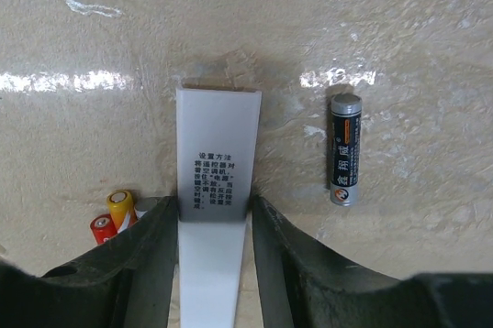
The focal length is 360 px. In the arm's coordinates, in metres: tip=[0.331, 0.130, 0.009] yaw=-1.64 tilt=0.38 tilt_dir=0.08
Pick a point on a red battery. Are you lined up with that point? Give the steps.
Red battery: pixel (103, 228)
Where the gripper would land: (214, 204)
Error right in the image ≈ -0.045 m
Error up in the image ≈ -0.010 m
Image right, in the arm's axes = (cos(yaw), sin(yaw)) = (cos(-1.64), sin(-1.64)) = (-0.069, -0.998)
Image up, in the arm's axes = (-sin(yaw), cos(yaw)) = (0.998, -0.069)
Move = error right × image right + error up × image up = -0.045 × (-0.069, -0.998) + (-0.010) × (0.998, -0.069) = (-0.007, 0.046) m
Target = tip + move = (0.331, 0.130) + (-0.007, 0.046) = (0.324, 0.176) m
Length of the move = √((-0.007)² + 0.046²) = 0.047 m
Lined up (within 0.02 m)? 0.047 ≥ 0.02, so no
